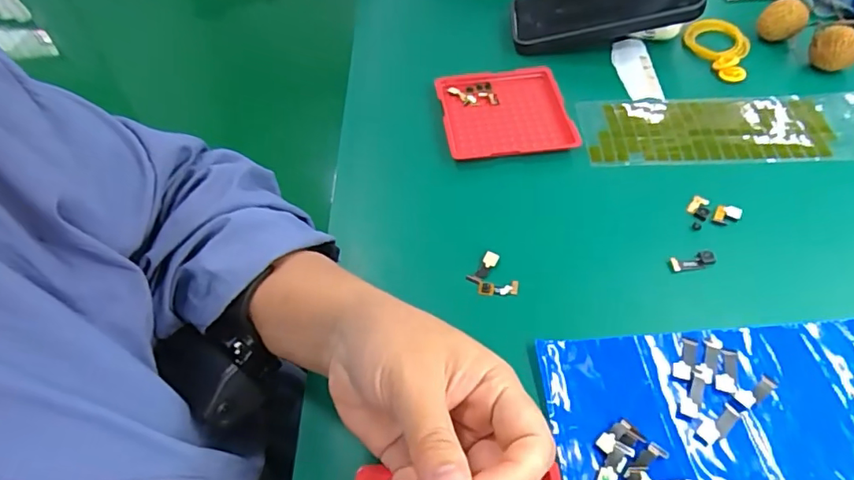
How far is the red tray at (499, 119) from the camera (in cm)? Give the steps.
Edges: (442, 120), (565, 107)
Physical size ≈ 10.0 cm
Apparent size = √((565 - 442)² + (120 - 107)²) = 124 px
Focal length ≈ 530 px
Distance = focal length × physical size / apparent size = 530 × 10.0 / 124 = 42.7 cm
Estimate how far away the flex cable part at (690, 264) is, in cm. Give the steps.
Edges: (669, 266), (715, 256)
Physical size ≈ 3.0 cm
Apparent size = √((715 - 669)² + (266 - 256)²) = 47 px
Distance = focal length × physical size / apparent size = 530 × 3.0 / 47 = 33.8 cm
